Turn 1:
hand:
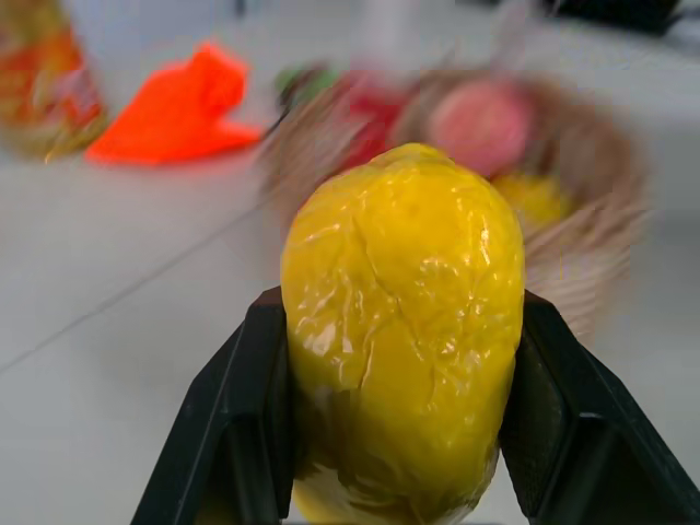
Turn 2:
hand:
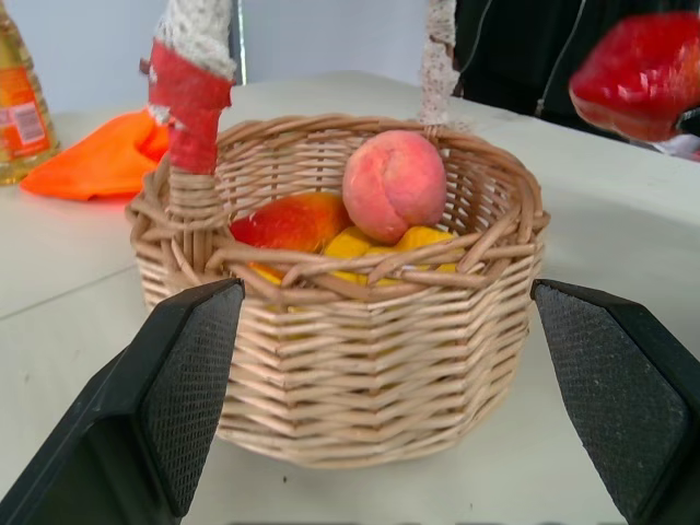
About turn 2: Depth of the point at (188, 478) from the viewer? Close to 7.0 centimeters.
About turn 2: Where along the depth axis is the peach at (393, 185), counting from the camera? 24.7 centimeters.
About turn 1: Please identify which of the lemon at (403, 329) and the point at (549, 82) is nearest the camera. That's the lemon at (403, 329).
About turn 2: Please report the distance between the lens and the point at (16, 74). It's about 38.6 centimeters away.
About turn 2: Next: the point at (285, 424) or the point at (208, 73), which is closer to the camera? Going with the point at (208, 73).
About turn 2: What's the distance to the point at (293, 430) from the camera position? I'd estimate 16.6 centimeters.
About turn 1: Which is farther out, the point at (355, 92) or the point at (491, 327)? the point at (355, 92)
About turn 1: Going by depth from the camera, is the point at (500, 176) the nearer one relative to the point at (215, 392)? No
